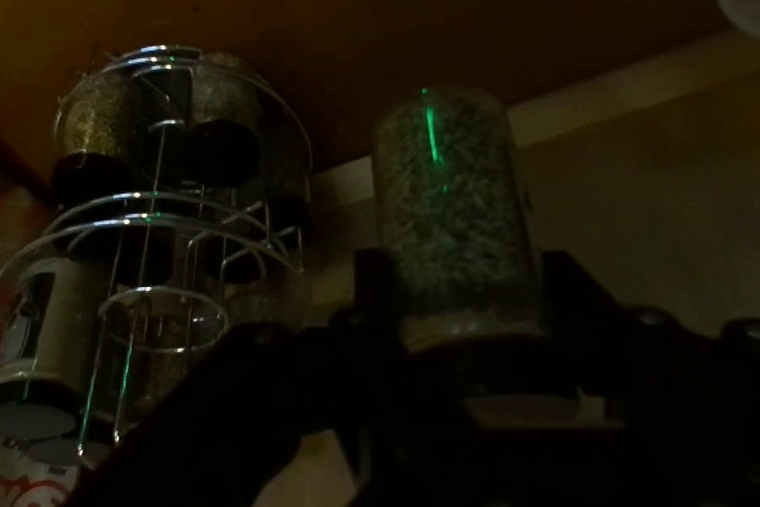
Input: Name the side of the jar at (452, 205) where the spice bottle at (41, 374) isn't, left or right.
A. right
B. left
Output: A
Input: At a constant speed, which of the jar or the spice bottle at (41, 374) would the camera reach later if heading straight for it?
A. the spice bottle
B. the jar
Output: A
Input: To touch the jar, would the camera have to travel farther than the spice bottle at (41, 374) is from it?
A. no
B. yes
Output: A
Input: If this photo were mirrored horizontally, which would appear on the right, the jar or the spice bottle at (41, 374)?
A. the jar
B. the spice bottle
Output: B
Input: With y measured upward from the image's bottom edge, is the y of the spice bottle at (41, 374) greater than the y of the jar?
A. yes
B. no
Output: B
